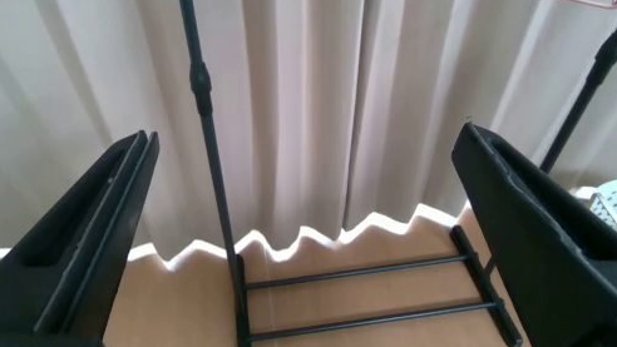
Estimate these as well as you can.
### Let me know the depth of point (593,20). (in mm) A rough figure will do.
1038 mm

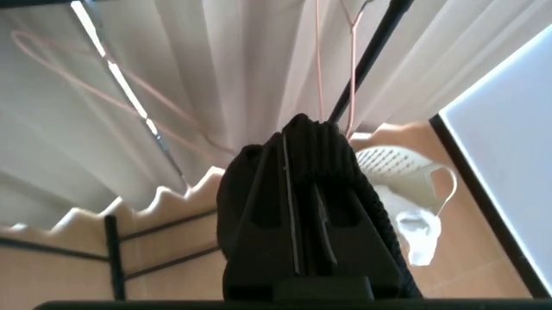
### Let me know the depth of point (434,103). (in mm) A rough figure will do.
1461 mm

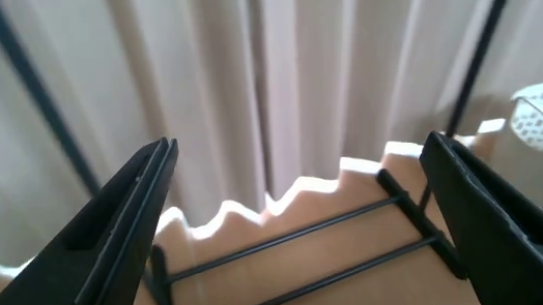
### Let me know the depth of point (351,296). (in mm) A rough figure will do.
873 mm

